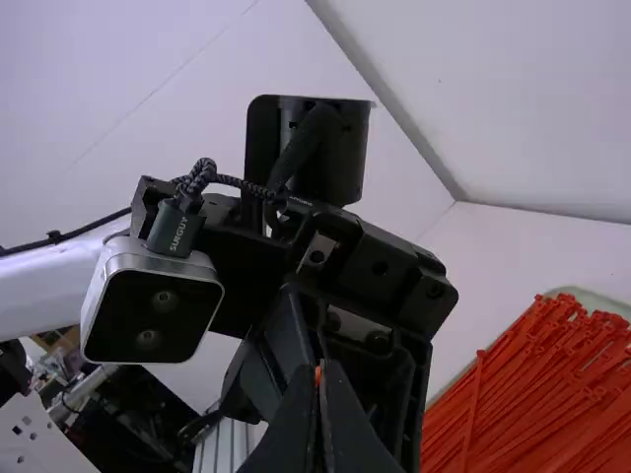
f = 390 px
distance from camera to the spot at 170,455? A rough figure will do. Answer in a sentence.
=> Along the camera's viewing axis, the spot at 170,455 is 1.96 m out.
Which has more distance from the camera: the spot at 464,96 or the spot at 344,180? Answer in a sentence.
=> Between the spot at 344,180 and the spot at 464,96, the one lying at greater depth is the spot at 464,96.
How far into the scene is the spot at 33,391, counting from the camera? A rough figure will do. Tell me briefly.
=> The scene depth at the spot at 33,391 is 0.34 m.
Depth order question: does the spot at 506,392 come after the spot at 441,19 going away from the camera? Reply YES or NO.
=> NO
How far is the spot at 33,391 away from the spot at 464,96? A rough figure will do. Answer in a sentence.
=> The distance of the spot at 33,391 from the spot at 464,96 is about 0.71 m.
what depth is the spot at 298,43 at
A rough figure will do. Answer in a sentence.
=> Seen from the camera, the spot at 298,43 lies at a depth of 0.79 m.
